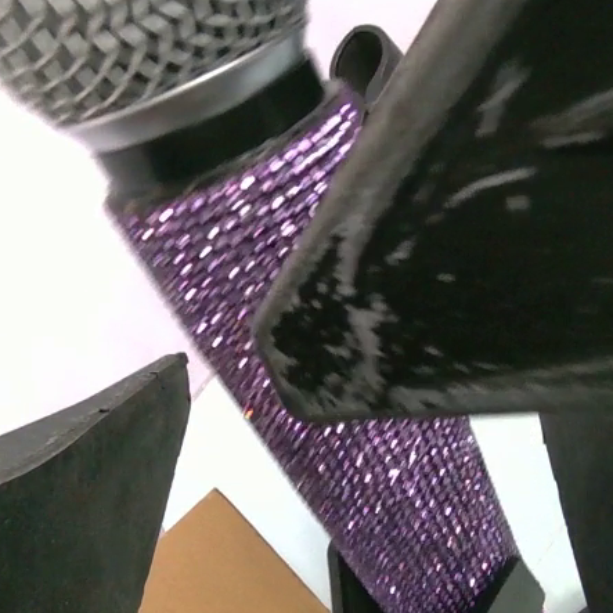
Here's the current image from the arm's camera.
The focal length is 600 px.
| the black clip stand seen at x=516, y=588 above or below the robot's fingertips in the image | below |
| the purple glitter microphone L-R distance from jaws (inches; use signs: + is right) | -1 |
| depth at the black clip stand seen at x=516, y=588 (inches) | 5 |
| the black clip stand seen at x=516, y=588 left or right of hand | right |
